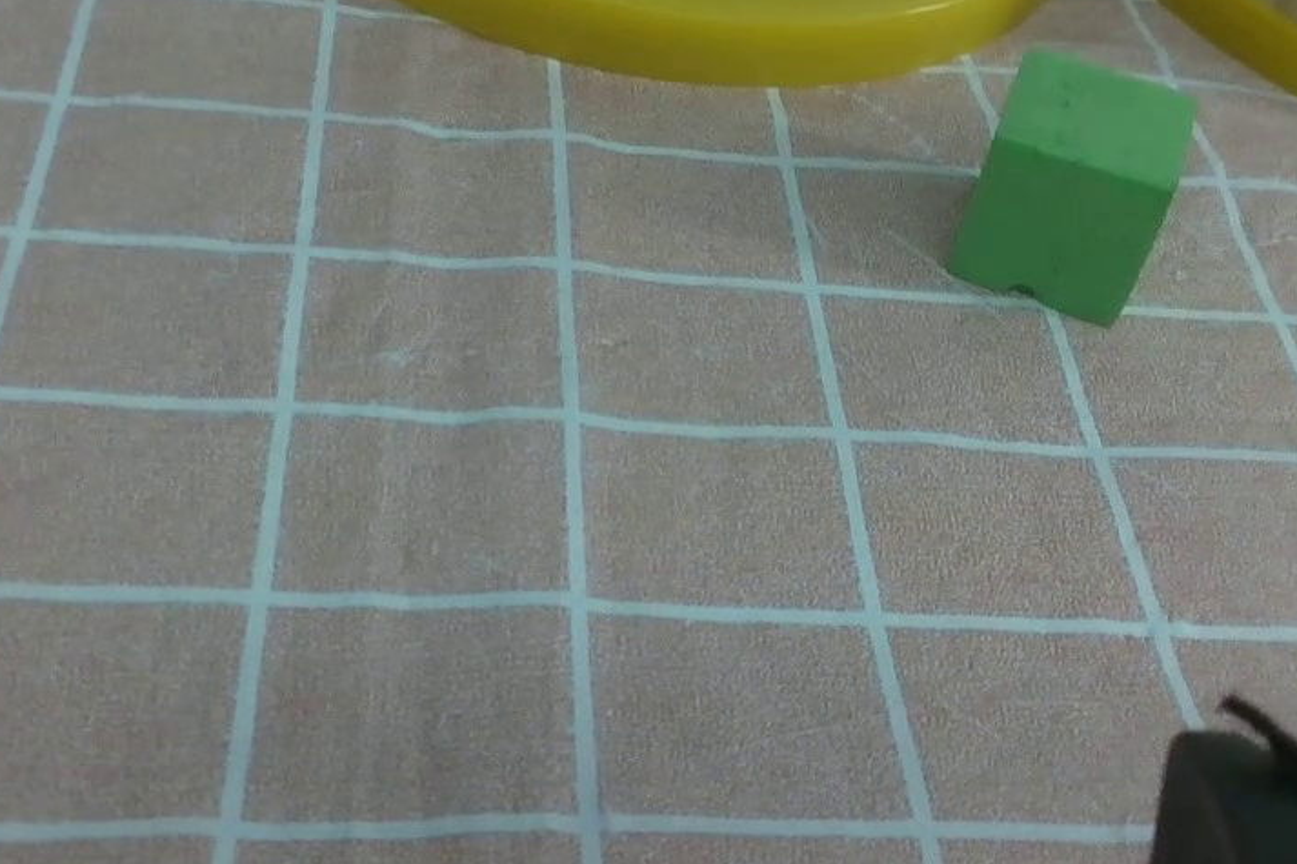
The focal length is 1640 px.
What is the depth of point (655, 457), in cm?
26.9
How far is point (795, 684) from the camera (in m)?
0.24
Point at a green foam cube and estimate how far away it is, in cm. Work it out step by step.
Location: (1074, 190)
Endpoints: (1034, 297), (1116, 73)
Apparent size = sqrt((1116 - 1034)**2 + (297 - 73)**2) = 239 px
Real size ~ 4.4 cm
Distance = focal length * real size / apparent size = 1640 * 4.4 / 239 = 30.2 cm
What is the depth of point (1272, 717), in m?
0.25
